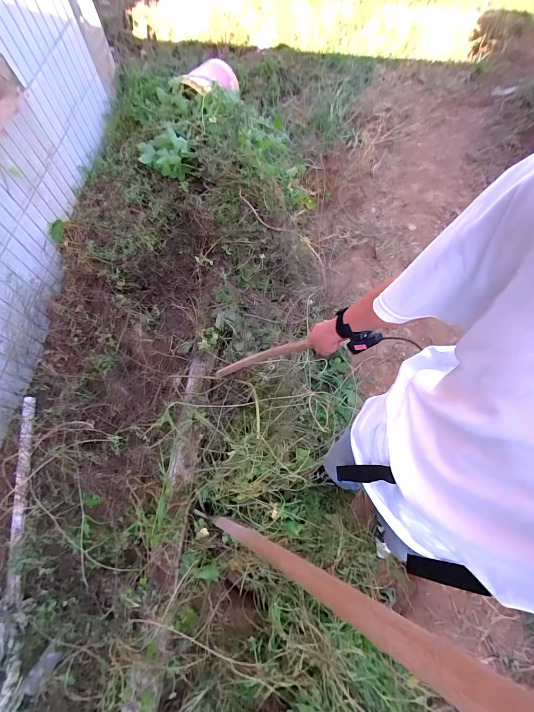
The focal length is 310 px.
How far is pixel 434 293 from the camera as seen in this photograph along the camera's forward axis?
332mm

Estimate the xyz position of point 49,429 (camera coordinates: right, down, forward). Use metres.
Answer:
(-0.852, 0.286, 1.224)

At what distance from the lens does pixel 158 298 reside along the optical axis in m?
1.441

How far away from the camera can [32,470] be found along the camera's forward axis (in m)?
1.267

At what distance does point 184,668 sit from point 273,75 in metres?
2.814

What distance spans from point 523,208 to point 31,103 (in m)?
1.918

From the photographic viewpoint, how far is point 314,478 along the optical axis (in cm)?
119.6

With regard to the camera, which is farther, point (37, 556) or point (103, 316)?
point (103, 316)

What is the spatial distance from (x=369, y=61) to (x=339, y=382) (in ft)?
6.909

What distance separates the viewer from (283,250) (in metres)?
1.280

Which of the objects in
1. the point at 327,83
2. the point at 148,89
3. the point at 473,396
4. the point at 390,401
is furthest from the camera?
the point at 327,83

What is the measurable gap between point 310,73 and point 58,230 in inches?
71.17

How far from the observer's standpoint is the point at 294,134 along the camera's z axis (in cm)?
182.8

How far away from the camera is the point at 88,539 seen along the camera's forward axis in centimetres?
110.7

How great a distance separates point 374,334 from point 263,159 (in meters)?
1.113

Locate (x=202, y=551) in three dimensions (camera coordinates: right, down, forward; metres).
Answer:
(-0.223, 0.675, 1.079)

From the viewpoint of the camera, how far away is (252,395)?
3.609 feet

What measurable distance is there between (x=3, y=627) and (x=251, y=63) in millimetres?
2822

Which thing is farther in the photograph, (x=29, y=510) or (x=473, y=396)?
(x=29, y=510)

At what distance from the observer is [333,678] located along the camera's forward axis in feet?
2.867

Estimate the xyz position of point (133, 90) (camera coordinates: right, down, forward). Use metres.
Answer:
(-0.751, -1.493, 1.758)

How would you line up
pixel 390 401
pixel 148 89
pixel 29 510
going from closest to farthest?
1. pixel 390 401
2. pixel 29 510
3. pixel 148 89

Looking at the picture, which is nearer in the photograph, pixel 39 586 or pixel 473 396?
pixel 473 396
